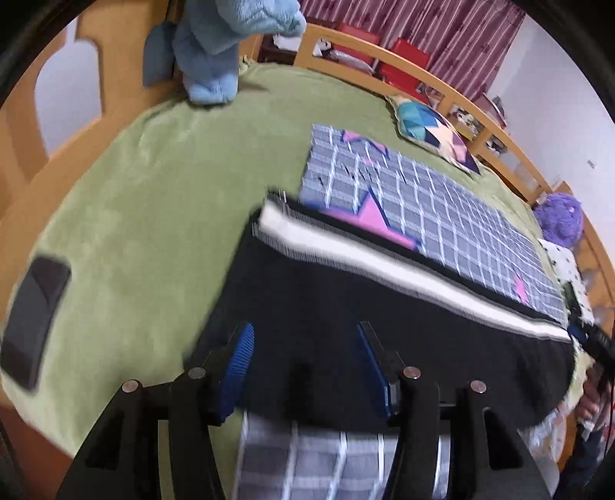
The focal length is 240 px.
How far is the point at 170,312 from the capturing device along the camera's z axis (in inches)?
7.27

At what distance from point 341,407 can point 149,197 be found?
0.31 m

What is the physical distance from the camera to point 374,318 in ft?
0.76

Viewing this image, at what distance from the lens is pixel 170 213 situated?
23.9 cm

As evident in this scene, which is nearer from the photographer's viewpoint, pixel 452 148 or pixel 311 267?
pixel 311 267

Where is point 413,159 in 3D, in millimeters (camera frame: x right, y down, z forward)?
(304, -299, 556)

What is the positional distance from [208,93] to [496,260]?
2.435 feet

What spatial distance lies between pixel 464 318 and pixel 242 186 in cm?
35.7

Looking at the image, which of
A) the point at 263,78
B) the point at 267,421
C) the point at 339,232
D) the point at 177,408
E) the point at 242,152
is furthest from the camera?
the point at 263,78

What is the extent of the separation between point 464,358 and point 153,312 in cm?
35.9

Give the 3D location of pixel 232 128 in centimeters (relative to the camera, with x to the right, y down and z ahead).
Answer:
(-13.3, -26.0, 37.5)

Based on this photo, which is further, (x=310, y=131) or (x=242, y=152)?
(x=310, y=131)

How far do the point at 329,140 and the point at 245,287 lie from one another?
380 mm

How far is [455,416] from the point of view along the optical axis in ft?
0.20

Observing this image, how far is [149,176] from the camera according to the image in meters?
0.26

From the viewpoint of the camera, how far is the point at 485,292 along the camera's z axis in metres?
0.32

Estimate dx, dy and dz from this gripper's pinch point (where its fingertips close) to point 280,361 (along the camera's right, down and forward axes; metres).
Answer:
(-0.019, 0.042, 0.053)

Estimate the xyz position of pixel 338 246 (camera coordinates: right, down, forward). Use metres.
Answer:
(0.037, -0.022, 0.253)

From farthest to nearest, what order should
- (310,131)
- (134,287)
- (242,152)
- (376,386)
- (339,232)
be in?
(310,131), (242,152), (339,232), (134,287), (376,386)

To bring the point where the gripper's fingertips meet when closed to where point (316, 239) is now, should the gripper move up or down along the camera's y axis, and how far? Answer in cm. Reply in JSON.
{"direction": "up", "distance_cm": 6.4}

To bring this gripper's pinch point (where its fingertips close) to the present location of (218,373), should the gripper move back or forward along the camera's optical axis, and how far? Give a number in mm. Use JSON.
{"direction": "back", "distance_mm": 56}

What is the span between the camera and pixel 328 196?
1.068ft

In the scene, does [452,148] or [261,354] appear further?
[452,148]

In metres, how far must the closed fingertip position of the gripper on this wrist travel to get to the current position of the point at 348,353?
0.09

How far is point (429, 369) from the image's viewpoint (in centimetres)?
22.2

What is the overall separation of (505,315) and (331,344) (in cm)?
36.6

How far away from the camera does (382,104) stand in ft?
2.44
